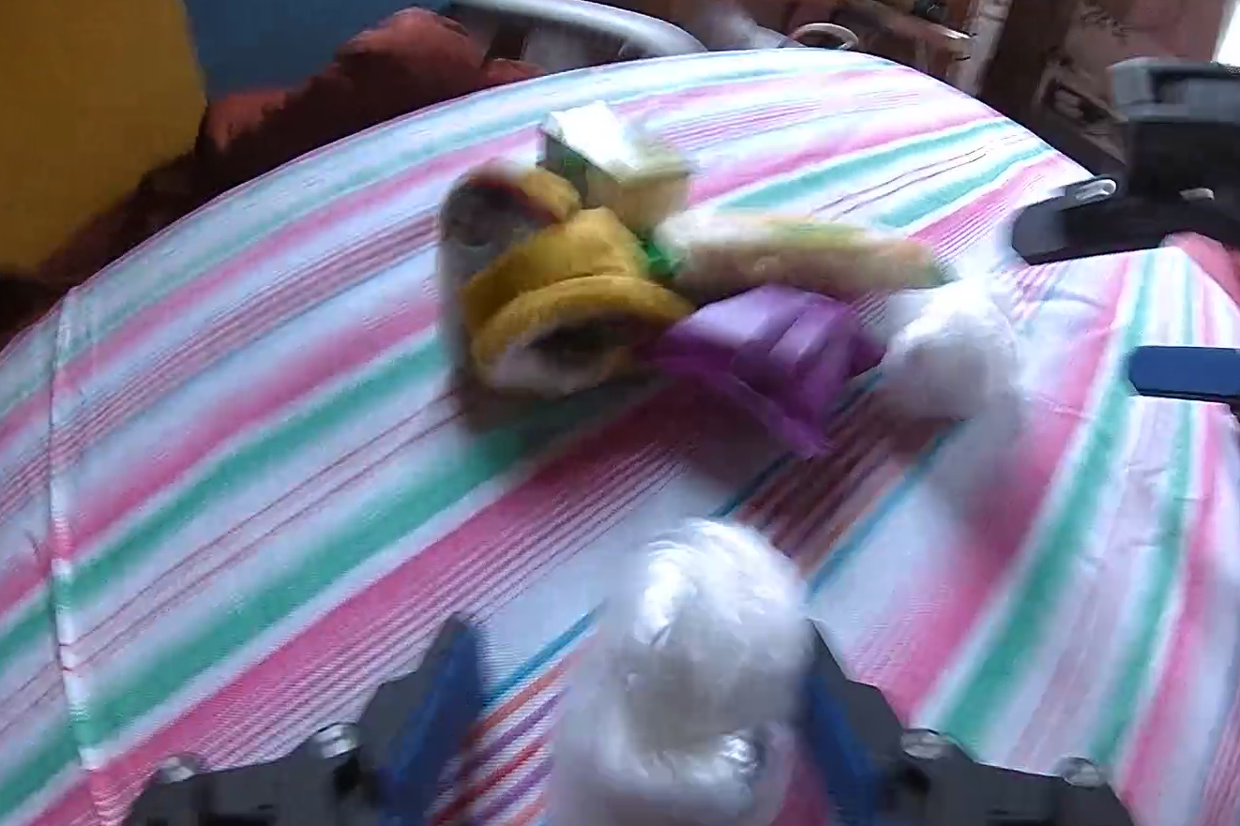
When you look at this picture and think about how far things are from the camera, which would you say is nearer, the small green-white box or the purple packet at [775, 356]?

The purple packet.

Which of the yellow-green snack packet at [803, 253] and the striped bedsheet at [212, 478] is at the greater distance from the camera?

The yellow-green snack packet.

Say which is nearer to the lens: the yellow cloth or the rust-coloured blanket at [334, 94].

The yellow cloth.

Can you estimate how wide the purple packet at [775, 356] actually is, in millimetres?

45 mm.

